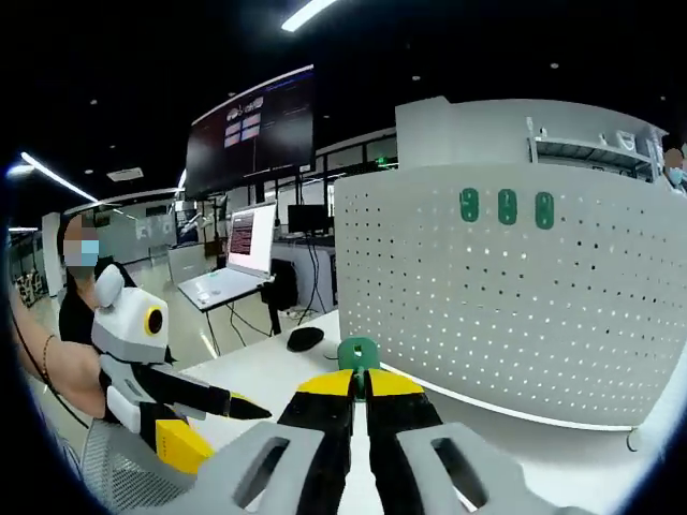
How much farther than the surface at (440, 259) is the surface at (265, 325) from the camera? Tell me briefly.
1834 mm.
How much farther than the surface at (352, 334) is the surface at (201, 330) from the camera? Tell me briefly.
1385 mm.
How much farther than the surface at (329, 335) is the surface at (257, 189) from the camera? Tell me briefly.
173 mm.
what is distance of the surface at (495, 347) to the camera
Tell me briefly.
The depth is 267 mm.
